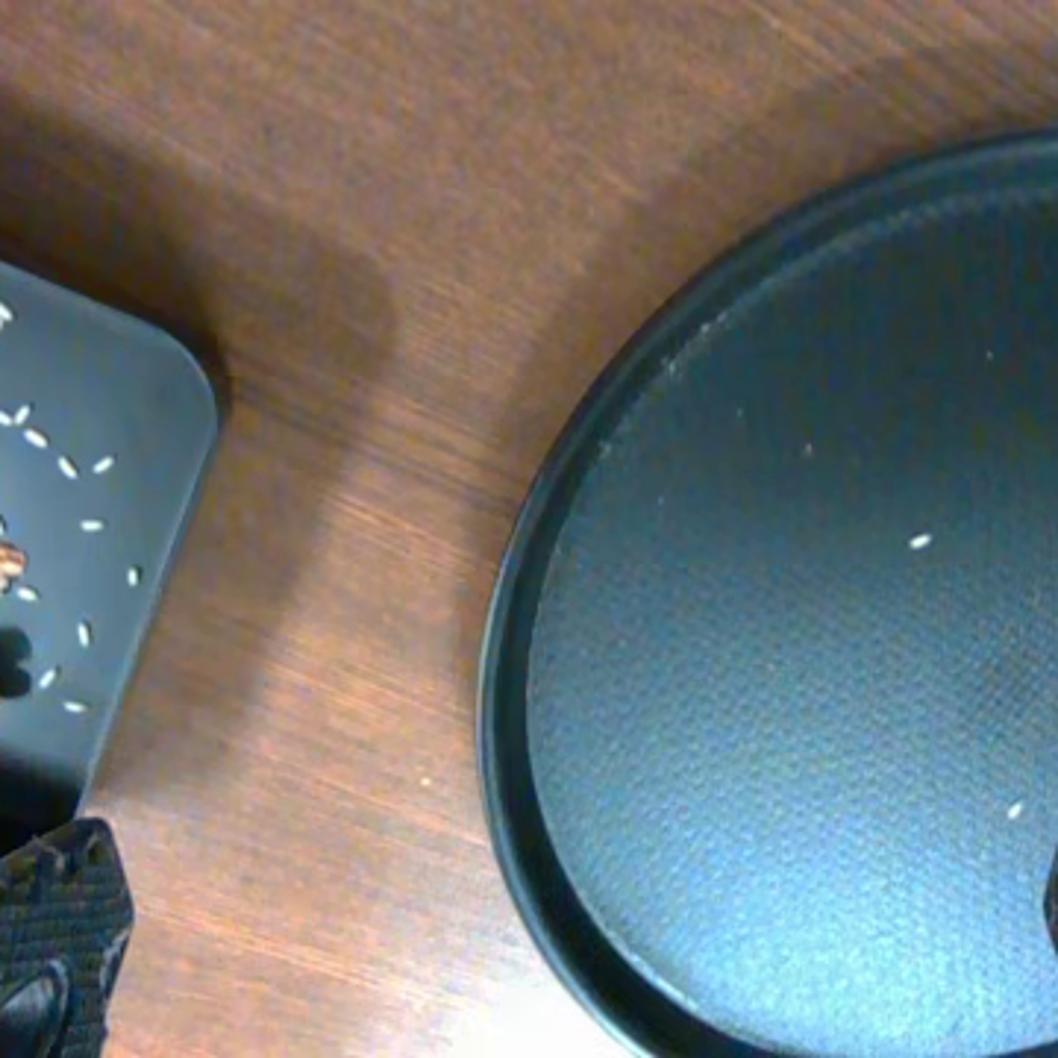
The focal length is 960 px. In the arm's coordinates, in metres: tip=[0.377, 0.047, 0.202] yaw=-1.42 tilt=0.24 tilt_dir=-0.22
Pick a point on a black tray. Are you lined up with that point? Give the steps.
Black tray: at (1021, 530)
Going straight down, the gripper lands at: (535, 488)
Gap right in the picture ≈ 0.163 m
Gap up in the picture ≈ -0.017 m
Picture right, in the arm's axes = (cos(yaw), sin(yaw)) = (cos(-1.42), sin(-1.42)) = (0.150, -0.989)
Picture up, in the arm's axes = (-sin(yaw), cos(yaw)) = (0.989, 0.150)
Move = gap right * picture right + gap up * picture up = 0.163 * (0.150, -0.989) + (-0.017) * (0.989, 0.150) = (0.008, -0.164) m
Goal = tip + move = (0.377, 0.047) + (0.008, -0.164) = (0.385, -0.117) m
Length of the move = sqrt(0.008^2 + (-0.164)^2) = 0.164 m
Lined up (within 0.02 m)? 0.164 >= 0.02, so no
